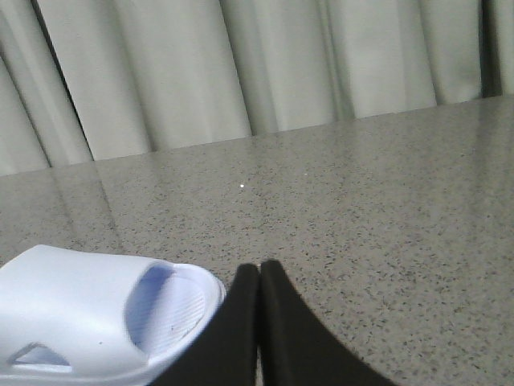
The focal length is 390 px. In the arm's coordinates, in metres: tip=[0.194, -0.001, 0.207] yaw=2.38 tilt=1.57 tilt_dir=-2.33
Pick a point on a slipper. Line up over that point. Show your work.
Slipper: pixel (99, 319)
Where the gripper would land: below the picture
Error right in the picture ~ -0.091 m
Error up in the picture ~ 0.067 m
Picture right, in the arm's axes = (cos(yaw), sin(yaw)) = (cos(2.38), sin(2.38)) = (-0.724, 0.690)
Picture up, in the arm's axes = (-sin(yaw), cos(yaw)) = (-0.690, -0.724)
Move = error right * picture right + error up * picture up = -0.091 * (-0.724, 0.690) + 0.067 * (-0.690, -0.724) = (0.020, -0.111) m
Goal = tip + move = (0.194, -0.001) + (0.020, -0.111) = (0.214, -0.112) m
Length of the move = sqrt(0.020**2 + (-0.111)**2) = 0.113 m
Lined up to begin with (within 0.02 m)? 0.113 >= 0.02, so no
